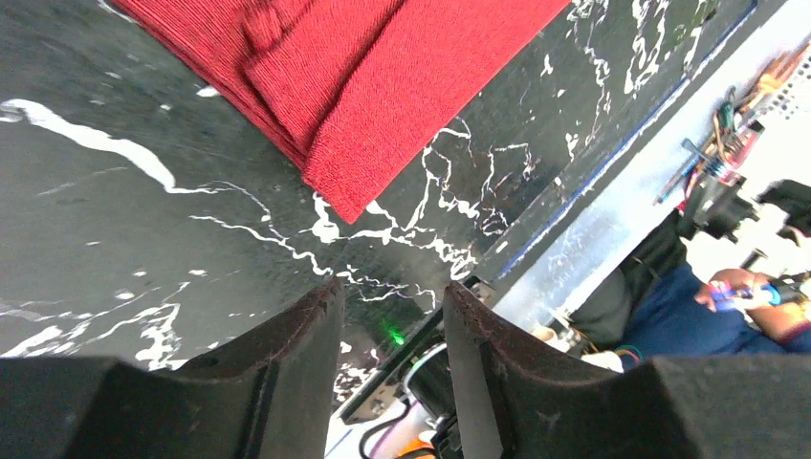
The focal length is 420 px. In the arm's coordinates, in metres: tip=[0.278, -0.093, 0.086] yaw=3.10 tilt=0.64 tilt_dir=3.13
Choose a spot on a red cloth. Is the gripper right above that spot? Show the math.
Red cloth: at (350, 74)
Where the gripper would land: (302, 182)
Gap right in the picture ≈ 0.024 m
Gap up in the picture ≈ 0.047 m
Picture right, in the arm's axes = (cos(yaw), sin(yaw)) = (cos(3.10), sin(3.10)) = (-0.999, 0.042)
Picture up, in the arm's axes = (-sin(yaw), cos(yaw)) = (-0.042, -0.999)
Move = gap right * picture right + gap up * picture up = 0.024 * (-0.999, 0.042) + 0.047 * (-0.042, -0.999) = (-0.026, -0.046) m
Goal = tip + move = (0.278, -0.093) + (-0.026, -0.046) = (0.252, -0.139) m
Distance to move = sqrt((-0.026)^2 + (-0.046)^2) = 0.053 m
Lined up (within 0.02 m)? 0.053 >= 0.02, so no
